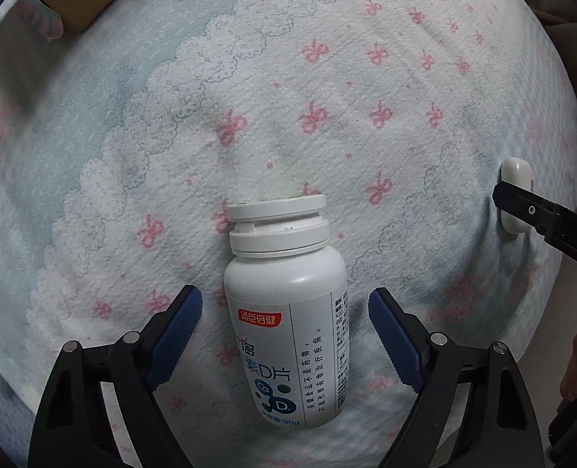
**From the camera, how far is pixel (458, 215)? I need it in millimetres.**
109 millimeters

**I need the actual distance from pixel (314, 411) to pixel (343, 374), not the on-screen one. I need it in millimetres.**
23 millimeters

**Estimate how far pixel (99, 120) lies from pixel (408, 81) in the physical scene. I need it in millimetres.**
151 millimeters

**Compute the depth of pixel (314, 411) in camera coordinates. I need it in millimetres.**
88 millimeters

**Is pixel (285, 369) nearer than 100 millimeters to the camera or not?**
yes

**Pixel (408, 81) is how far from the camera? I need it in millimetres.**
92 millimeters

**What is the depth value of pixel (384, 78)? I need it in millimetres.**
91 millimeters

**Find the depth of pixel (99, 120). I need it in millimetres.**
75 millimeters

